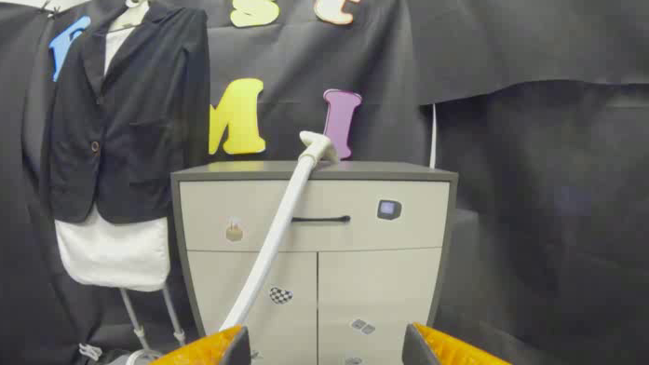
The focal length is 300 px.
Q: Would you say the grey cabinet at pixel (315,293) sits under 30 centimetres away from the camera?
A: No.
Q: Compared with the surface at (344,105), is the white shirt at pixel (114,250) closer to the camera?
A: Yes.
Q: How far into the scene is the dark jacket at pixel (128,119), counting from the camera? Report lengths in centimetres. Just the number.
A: 55.5
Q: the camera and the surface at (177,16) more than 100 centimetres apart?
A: No.
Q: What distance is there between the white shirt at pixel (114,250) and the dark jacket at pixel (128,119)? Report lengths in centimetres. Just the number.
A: 34.3
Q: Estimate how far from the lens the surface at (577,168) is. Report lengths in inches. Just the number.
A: 20.8
